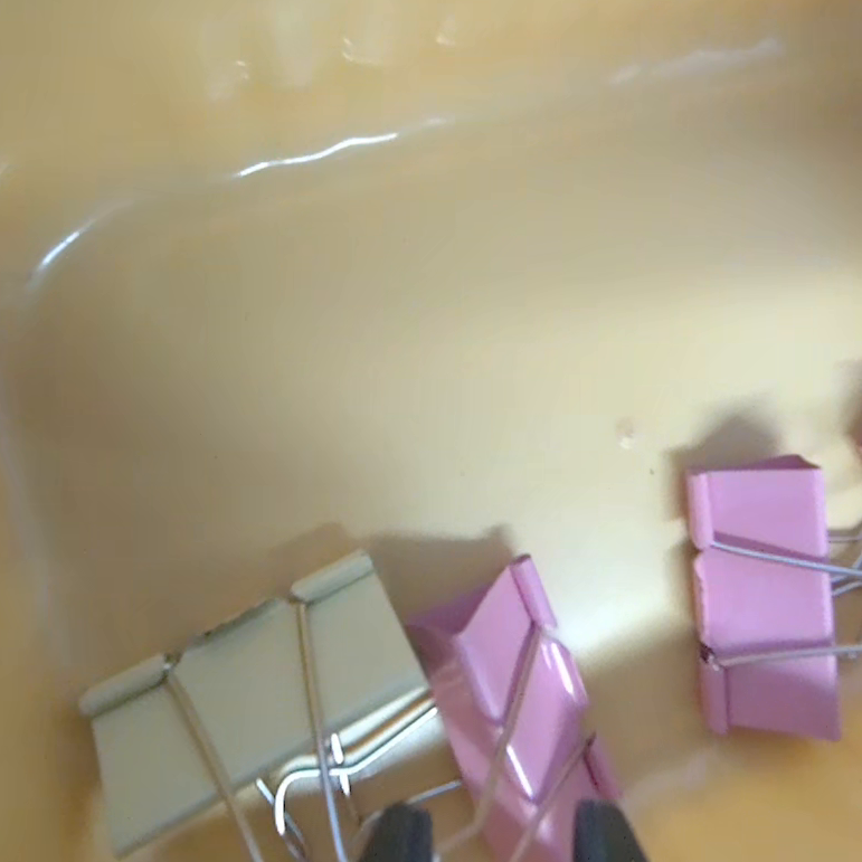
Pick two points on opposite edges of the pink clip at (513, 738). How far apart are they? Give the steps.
Physical size ≈ 2.5 cm
Edges: (456, 759), (584, 712)
Size in the image = √((584 − 456)² + (759 − 712)²) = 136 px
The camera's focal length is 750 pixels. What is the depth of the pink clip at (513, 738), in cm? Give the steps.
Depth = focal length × physical size ÷ size in the image = 750 × 2.5 ÷ 136 = 13.8 cm
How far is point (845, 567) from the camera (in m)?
0.167
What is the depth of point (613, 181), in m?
0.158
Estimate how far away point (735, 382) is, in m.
0.167
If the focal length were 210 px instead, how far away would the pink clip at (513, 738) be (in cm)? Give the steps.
Depth = focal length × physical size ÷ size in the image = 210 × 2.5 ÷ 136 = 3.9 cm
